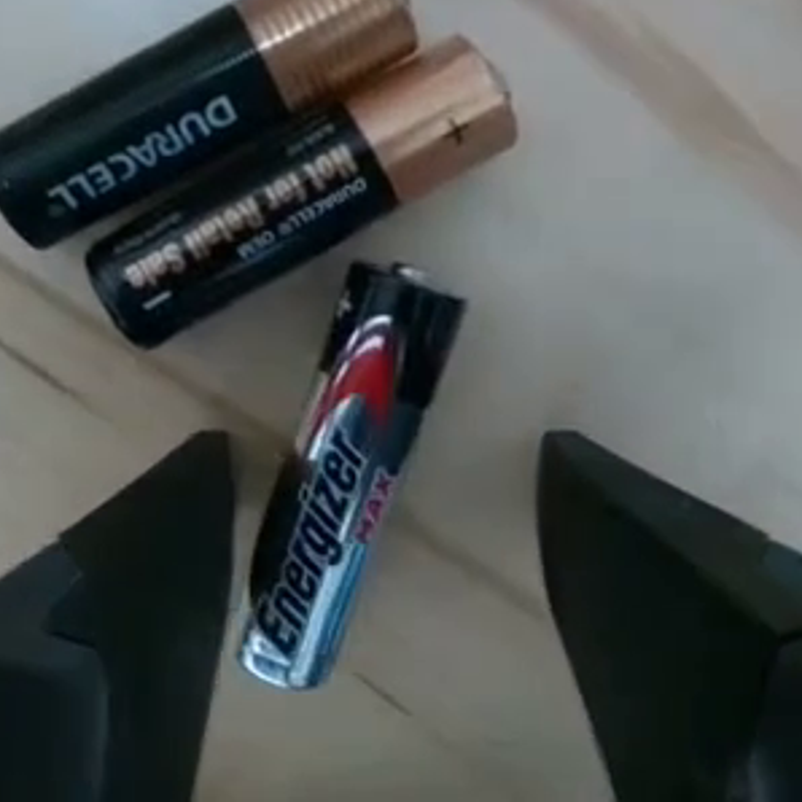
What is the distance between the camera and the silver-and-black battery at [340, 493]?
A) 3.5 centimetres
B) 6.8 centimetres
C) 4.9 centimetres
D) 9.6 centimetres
D
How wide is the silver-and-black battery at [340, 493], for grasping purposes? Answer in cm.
1.2 centimetres
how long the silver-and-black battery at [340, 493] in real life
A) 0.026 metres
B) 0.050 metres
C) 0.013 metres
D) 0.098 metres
B
